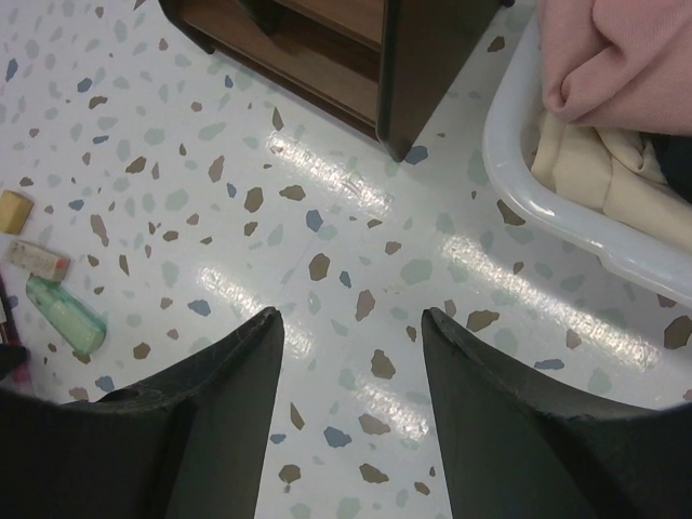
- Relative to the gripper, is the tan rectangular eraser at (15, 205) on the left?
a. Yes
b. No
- a
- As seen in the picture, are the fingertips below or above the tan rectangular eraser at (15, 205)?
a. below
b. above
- a
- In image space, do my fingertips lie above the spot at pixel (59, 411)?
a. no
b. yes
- b
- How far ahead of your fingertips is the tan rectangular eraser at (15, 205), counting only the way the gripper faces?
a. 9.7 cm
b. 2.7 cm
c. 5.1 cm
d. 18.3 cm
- d
